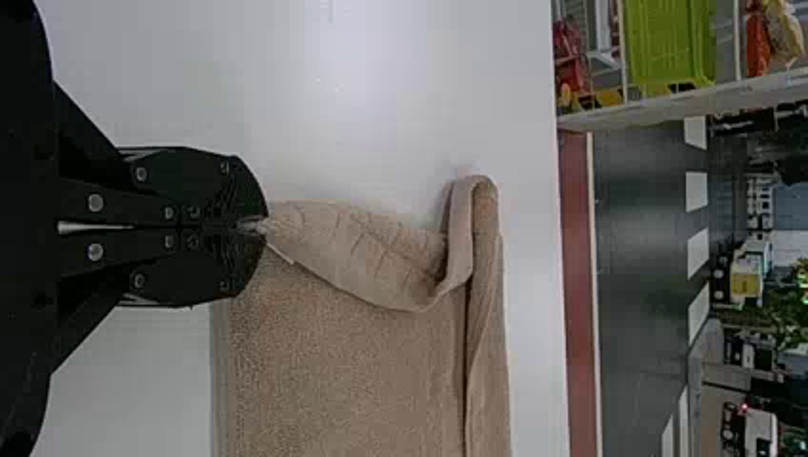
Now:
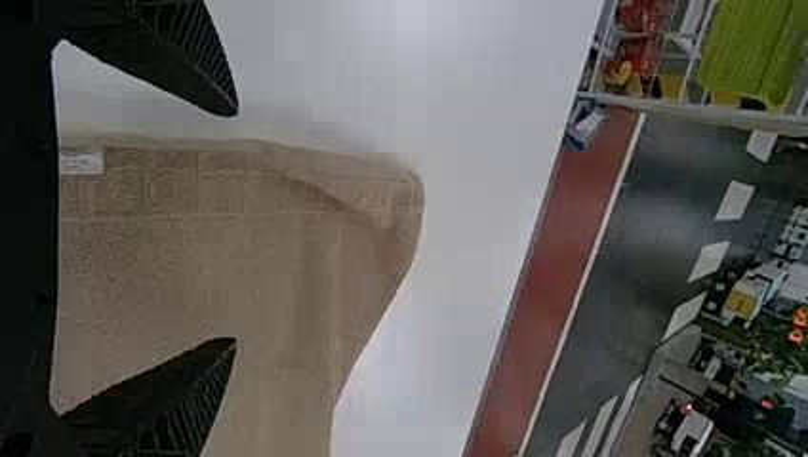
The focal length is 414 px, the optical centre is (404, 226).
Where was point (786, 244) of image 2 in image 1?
[755, 217]
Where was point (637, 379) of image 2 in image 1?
[683, 393]
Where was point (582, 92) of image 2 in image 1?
hidden
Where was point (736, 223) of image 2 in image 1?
[706, 209]
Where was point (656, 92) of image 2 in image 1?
[599, 105]
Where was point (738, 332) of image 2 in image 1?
[755, 312]
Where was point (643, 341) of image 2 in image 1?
[673, 352]
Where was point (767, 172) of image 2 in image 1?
[710, 158]
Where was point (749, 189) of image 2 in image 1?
[703, 176]
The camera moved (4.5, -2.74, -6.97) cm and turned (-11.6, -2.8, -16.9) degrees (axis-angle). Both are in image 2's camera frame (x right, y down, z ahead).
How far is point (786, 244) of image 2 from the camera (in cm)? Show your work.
Match in image 1: (755, 217)
Lens distortion: small
Without the rotation = (755, 217) rotated by (11.6, 2.8, 16.9) degrees = (790, 242)
Shift in x = 790 - 786 = 4 px, too small to triangulate
Depth by eye ≈ 1003.2 cm
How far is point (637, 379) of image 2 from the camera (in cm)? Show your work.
Match in image 1: (683, 393)
Lens distortion: small
Without the rotation = (683, 393) rotated by (11.6, 2.8, 16.9) degrees = (644, 378)
Shift in x = 644 - 637 = 7 px, too small to triangulate
Depth by eye ≈ 562.1 cm
